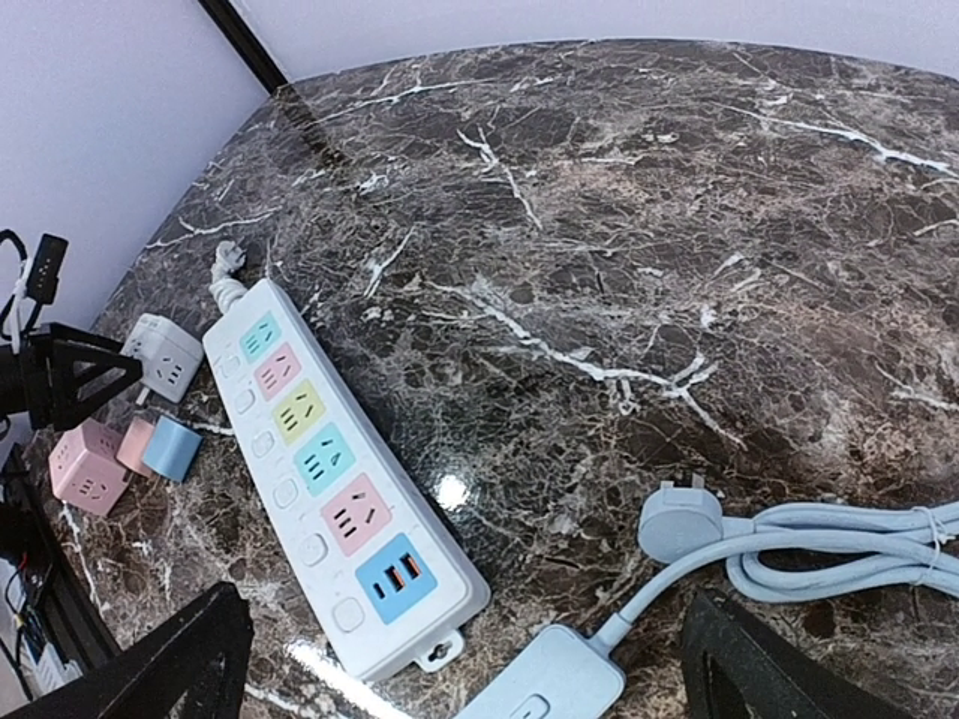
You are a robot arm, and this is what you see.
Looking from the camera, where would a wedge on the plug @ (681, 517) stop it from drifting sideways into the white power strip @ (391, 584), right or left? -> Left.
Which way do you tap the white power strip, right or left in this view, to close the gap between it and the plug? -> Right.
